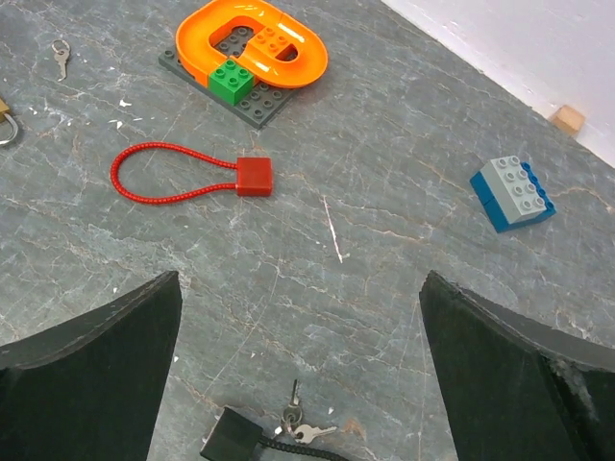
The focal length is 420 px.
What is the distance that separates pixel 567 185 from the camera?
1.535 ft

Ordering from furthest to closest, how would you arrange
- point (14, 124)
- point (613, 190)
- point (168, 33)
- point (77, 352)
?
point (613, 190), point (168, 33), point (14, 124), point (77, 352)

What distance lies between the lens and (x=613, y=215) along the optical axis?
1.521 feet

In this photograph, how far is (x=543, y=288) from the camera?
402mm

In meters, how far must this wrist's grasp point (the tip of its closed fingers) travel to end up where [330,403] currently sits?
0.204

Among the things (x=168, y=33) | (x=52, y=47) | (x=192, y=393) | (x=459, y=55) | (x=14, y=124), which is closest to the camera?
(x=192, y=393)

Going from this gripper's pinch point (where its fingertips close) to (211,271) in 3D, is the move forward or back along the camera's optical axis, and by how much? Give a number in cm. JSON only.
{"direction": "forward", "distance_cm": 19.2}

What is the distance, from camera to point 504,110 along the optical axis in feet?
1.637

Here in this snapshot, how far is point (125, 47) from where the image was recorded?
1.386 feet

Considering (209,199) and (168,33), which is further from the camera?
(168,33)

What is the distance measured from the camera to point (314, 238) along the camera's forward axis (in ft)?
1.226

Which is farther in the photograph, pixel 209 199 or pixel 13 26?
pixel 13 26

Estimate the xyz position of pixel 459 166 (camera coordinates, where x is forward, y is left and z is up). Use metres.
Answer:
(0.446, -0.164, 0.069)

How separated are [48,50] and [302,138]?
262 millimetres

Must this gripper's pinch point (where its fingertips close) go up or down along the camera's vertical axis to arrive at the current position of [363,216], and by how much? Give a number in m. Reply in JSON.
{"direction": "up", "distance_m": 0.030}

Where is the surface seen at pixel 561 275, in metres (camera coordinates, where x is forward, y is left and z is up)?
(0.413, -0.254, -0.045)

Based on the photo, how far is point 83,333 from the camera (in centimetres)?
8.8

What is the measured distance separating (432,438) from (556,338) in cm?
27.7

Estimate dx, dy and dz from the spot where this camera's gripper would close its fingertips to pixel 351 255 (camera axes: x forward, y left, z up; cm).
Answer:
(22.4, -4.2, -0.6)

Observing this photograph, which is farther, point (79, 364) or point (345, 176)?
point (345, 176)

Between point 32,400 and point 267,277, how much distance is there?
28.3 cm

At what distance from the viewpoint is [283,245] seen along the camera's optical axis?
36.4cm

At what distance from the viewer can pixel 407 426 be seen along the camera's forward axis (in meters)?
0.321

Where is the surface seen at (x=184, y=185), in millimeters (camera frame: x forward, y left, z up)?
(370, 109, 40)

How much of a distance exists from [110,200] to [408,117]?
31.6 cm

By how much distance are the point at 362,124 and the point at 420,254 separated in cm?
15.3

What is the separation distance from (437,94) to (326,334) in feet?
1.040
